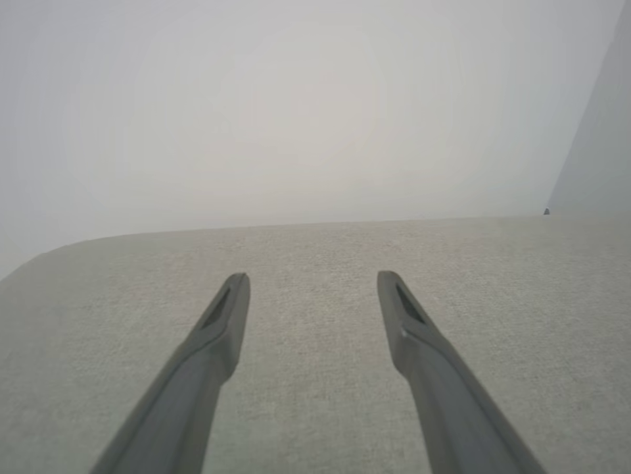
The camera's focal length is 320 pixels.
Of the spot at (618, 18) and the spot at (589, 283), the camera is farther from the spot at (618, 18).
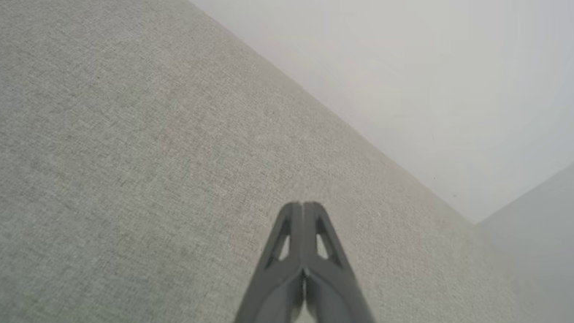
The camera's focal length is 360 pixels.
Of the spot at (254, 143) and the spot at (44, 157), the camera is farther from the spot at (254, 143).
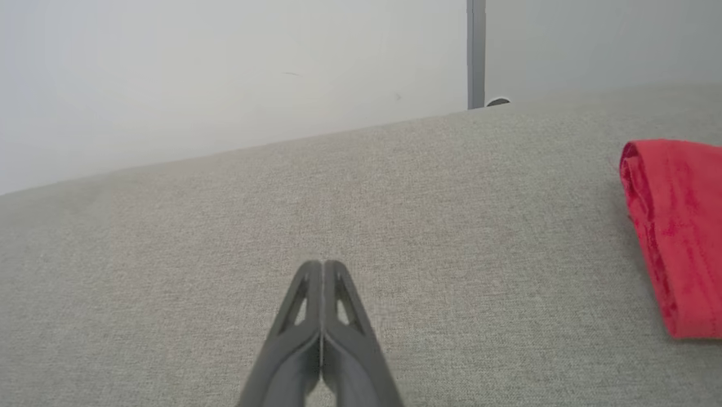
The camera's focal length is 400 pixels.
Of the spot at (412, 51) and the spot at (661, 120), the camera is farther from the spot at (412, 51).
